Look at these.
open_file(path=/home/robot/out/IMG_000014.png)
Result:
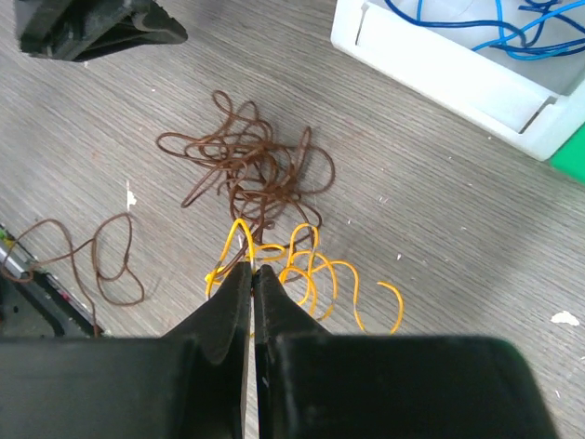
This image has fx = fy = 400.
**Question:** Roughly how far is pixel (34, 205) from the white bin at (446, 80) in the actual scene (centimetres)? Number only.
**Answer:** 33.3

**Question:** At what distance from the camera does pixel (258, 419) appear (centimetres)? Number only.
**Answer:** 5.8

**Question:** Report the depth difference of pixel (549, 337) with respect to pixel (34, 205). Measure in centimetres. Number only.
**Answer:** -12.4

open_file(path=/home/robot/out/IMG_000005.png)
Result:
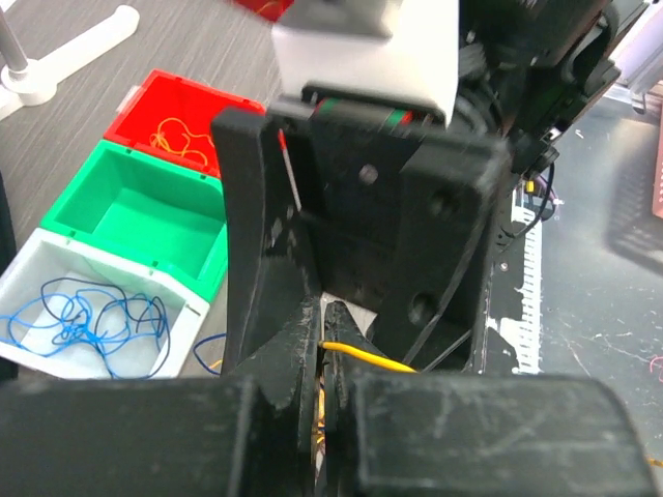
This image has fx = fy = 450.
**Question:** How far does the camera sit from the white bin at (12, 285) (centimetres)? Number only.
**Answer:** 41.6

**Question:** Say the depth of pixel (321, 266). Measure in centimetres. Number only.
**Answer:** 19.0

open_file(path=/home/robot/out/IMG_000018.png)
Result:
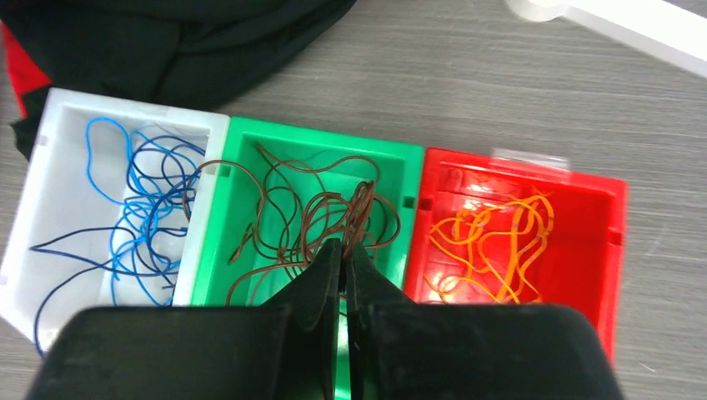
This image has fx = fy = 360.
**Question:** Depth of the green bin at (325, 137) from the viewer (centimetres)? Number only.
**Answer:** 21.7

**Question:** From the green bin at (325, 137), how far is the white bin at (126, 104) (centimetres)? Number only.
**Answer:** 12.9

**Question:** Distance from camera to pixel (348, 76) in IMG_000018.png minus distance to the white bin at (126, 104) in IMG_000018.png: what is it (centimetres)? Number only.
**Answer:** 7.7

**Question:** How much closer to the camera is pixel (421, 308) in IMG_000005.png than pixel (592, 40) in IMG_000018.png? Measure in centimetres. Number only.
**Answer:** 16.8

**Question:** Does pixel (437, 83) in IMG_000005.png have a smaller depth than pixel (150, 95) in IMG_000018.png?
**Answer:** yes

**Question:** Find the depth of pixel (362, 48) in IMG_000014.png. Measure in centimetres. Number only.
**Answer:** 21.0

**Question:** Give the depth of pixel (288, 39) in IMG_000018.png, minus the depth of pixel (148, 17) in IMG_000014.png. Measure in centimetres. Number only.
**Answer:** 5.6

